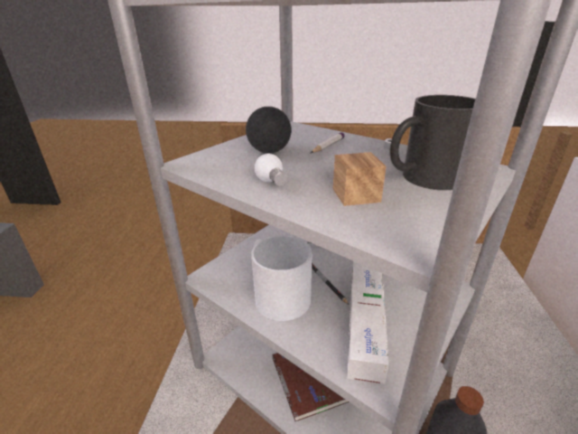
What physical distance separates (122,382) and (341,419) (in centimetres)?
128.1

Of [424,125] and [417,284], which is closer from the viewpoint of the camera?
[417,284]

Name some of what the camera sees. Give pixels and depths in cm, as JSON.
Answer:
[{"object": "ball", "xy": [268, 129], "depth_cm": 47.2}, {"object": "pen", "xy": [329, 284], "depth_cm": 56.0}, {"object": "mug", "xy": [433, 140], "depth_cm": 38.1}]

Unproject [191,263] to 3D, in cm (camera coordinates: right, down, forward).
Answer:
(-62.4, 29.6, 221.2)

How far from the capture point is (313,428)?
57.2 cm

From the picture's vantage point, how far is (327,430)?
1.862 feet

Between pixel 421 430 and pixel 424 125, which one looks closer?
pixel 424 125

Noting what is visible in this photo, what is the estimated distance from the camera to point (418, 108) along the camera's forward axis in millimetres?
386

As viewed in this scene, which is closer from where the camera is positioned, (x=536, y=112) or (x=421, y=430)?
(x=536, y=112)

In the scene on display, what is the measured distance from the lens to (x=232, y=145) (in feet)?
1.81

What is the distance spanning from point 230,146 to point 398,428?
0.43 meters

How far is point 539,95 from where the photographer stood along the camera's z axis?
404 millimetres

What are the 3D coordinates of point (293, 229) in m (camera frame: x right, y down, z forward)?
(0.005, 0.012, 0.351)

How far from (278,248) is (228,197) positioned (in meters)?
0.16

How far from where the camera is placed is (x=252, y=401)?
61.1 centimetres

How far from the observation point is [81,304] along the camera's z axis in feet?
6.28

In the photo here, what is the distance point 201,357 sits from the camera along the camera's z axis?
676mm

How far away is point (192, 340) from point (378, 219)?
458 mm
